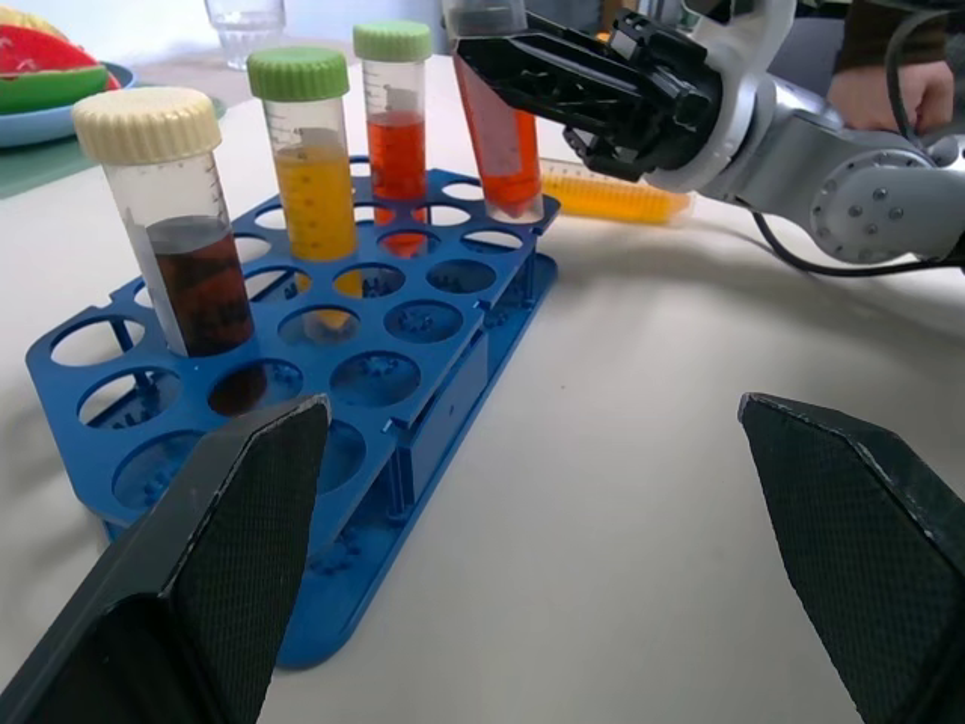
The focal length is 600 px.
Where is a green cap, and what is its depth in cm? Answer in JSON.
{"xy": [282, 74], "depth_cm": 20.4}
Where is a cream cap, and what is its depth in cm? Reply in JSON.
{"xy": [136, 127], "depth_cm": 15.1}
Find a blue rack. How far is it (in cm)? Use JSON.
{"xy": [410, 365], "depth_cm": 19.8}
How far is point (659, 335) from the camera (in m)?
0.283
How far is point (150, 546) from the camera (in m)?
0.060
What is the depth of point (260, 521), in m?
0.074
